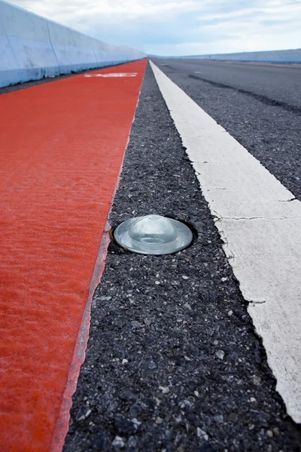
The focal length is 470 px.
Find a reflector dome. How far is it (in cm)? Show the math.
Position in the image: (153, 235)
Edges: (114, 233), (192, 236)
Apparent span = √((192 − 114)² + (236 − 233)²) = 78 px
True span ≈ 10.5 cm
Distance = focal length × true span / apparent span = 470 × 10.5 / 78 = 63.3 cm
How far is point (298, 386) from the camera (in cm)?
52.3
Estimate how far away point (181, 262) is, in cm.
60.0
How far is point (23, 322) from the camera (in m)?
0.556
